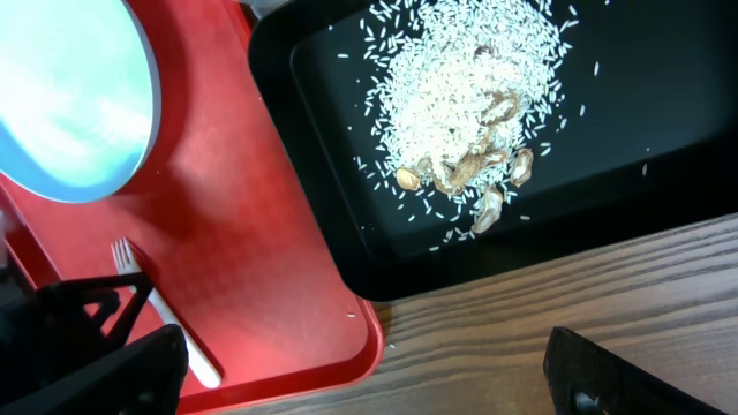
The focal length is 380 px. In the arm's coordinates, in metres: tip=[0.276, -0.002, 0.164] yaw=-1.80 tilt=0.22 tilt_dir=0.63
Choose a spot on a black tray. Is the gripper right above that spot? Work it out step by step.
Black tray: pixel (660, 98)
Spot straight below the gripper: (409, 189)
Offset right in the picture ≈ 0.141 m
Offset up in the picture ≈ 0.061 m
Picture right, in the arm's axes = (cos(yaw), sin(yaw)) = (cos(-1.80), sin(-1.80)) = (-0.227, -0.974)
Picture up, in the arm's axes = (-sin(yaw), cos(yaw)) = (0.974, -0.227)
Move = offset right · picture right + offset up · picture up = 0.141 · (-0.227, -0.974) + 0.061 · (0.974, -0.227) = (0.027, -0.151) m
Goal = tip + move = (0.276, -0.002) + (0.027, -0.151) = (0.303, -0.153) m
Distance to move = √(0.027² + (-0.151)²) = 0.153 m
Lined up (within 0.02 m)? 0.153 ≥ 0.02, so no
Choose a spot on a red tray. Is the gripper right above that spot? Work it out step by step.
Red tray: pixel (211, 209)
Spot straight below the gripper: (409, 189)
Offset right in the picture ≈ -0.154 m
Offset up in the picture ≈ -0.025 m
Picture right, in the arm's axes = (cos(yaw), sin(yaw)) = (cos(-1.80), sin(-1.80)) = (-0.227, -0.974)
Picture up, in the arm's axes = (-sin(yaw), cos(yaw)) = (0.974, -0.227)
Move = offset right · picture right + offset up · picture up = -0.154 · (-0.227, -0.974) + (-0.025) · (0.974, -0.227) = (0.011, 0.156) m
Goal = tip + move = (0.276, -0.002) + (0.011, 0.156) = (0.287, 0.154) m
Distance to move = √(0.011² + 0.156²) = 0.156 m
Lined up (within 0.02 m)? 0.156 ≥ 0.02, so no
